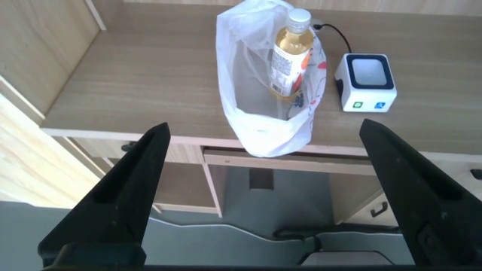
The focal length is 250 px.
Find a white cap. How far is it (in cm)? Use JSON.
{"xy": [298, 21], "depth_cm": 40.7}
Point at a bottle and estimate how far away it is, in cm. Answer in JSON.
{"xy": [294, 44], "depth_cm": 43.4}
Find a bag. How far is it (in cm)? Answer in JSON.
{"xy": [272, 136], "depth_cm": 41.7}
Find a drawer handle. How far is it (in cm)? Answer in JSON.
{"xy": [375, 214], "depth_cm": 80.9}
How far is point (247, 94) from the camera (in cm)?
55.2
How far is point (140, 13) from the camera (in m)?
0.723
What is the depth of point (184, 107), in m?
0.533
